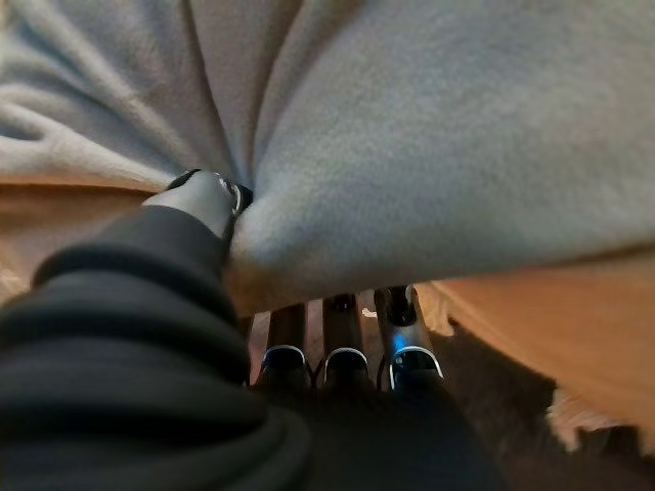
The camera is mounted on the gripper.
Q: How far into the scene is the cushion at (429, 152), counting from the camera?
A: It's roughly 6.3 centimeters from the lens.
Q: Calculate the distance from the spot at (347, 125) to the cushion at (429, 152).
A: approx 1.9 centimeters
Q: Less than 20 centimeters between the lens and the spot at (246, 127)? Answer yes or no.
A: Yes
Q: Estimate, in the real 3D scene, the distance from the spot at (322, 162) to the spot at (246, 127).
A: About 3.0 centimeters apart.
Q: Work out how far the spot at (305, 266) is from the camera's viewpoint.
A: The camera is 8.2 centimeters from the spot at (305, 266).
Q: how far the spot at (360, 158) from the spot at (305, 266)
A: Looks like 3.0 centimeters.
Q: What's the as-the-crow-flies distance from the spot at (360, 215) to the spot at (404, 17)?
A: I get 3.9 centimeters.
